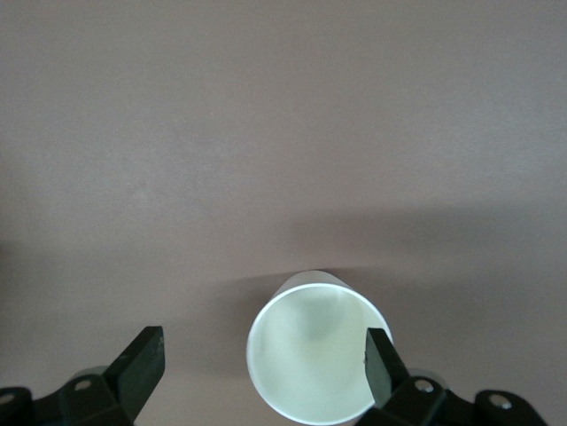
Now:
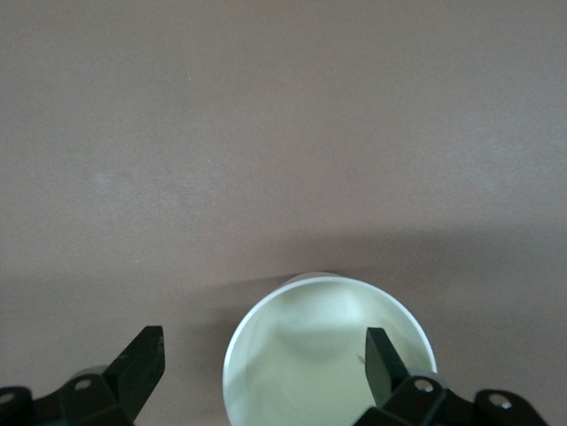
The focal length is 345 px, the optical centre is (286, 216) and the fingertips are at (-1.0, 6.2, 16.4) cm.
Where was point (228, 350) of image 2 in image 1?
[250, 335]
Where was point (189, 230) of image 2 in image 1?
[212, 235]
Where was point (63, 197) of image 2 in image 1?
[112, 211]
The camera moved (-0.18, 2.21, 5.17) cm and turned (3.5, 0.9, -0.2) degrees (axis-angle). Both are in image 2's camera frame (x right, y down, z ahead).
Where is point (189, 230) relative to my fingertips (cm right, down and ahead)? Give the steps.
Same point in image 1: (212, 235)
Lens distortion: small
Corrected for the turn = (212, 235) rotated by (-3.5, -0.9, 0.2) degrees = (206, 256)
Shift in y = 256 - 230 = 26 px
Pixels from centre = 256 - 216 = 40 px
Depth = (focal length × move down - pixels from centre × move ahead) / shift = (345 × 2.21 - 40 × 5.17) / 26 = (762.45 - 206.8) / 26 = 555.65 / 26 = 21.4 cm
Right of the camera = (x - centre x) × depth / focal length = (189 - 286) × 21.4 / 345 = -6.0 cm
Down from the camera = (y - centre y) × depth / focal length = (230 - 216) × 21.4 / 345 = 0.9 cm
Offset = (right, down, depth) - fingertips = (-6.0, 0.9, 21.4) - (-1.0, 6.2, 16.4) = (-5.0, -5.3, 5.0) cm
Between the fingers? no
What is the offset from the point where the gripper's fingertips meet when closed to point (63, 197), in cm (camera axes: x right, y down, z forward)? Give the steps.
Same point in image 1: (112, 211)
Lens distortion: small
Corrected for the turn = (112, 211) rotated by (-3.5, -0.9, 0.2) degrees = (105, 232)
Shift in x = 105 - 63 = 42 px
Pixels from centre = 105 - 286 = -181 px
Depth = (focal length × move right - pixels from centre × move ahead) / shift = (345 × (-0.18) - (-181) × 5.17) / 42 = (-62.1 - (-935.77)) / 42 = 873.67 / 42 = 20.8 cm
Right of the camera ≈ -13.6 cm
Down from the camera ≈ -1.2 cm
Offset = (right, down, depth) - fingertips = (-13.6, -1.2, 20.8) - (-1.0, 6.2, 16.4) = (-12.6, -7.4, 4.4) cm
Between the fingers? no
